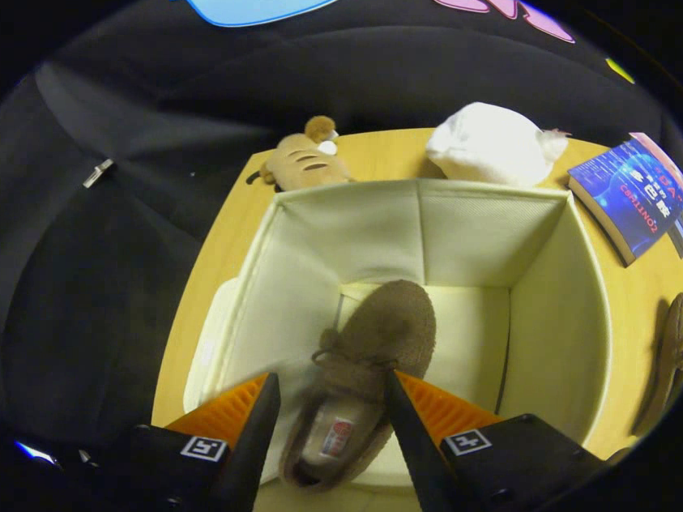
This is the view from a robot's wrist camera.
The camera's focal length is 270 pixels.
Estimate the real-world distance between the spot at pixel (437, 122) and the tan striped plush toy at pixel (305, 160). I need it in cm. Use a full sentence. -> Taking depth into account, the spot at pixel (437, 122) and the tan striped plush toy at pixel (305, 160) are 31 centimetres apart.
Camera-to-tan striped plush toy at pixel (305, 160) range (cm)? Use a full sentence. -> From the viewpoint of this photo, the tan striped plush toy at pixel (305, 160) is 38 centimetres away.
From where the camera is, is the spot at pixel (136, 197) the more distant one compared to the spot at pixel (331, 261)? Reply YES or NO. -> YES.
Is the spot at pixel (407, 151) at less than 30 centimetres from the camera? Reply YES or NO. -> NO.
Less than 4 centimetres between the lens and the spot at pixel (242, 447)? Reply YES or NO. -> NO.
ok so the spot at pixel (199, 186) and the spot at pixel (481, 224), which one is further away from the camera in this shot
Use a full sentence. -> When the spot at pixel (199, 186) and the spot at pixel (481, 224) are compared by camera distance, the farther is the spot at pixel (199, 186).
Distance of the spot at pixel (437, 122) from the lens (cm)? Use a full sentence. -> The distance from the camera to the spot at pixel (437, 122) is 47 centimetres.
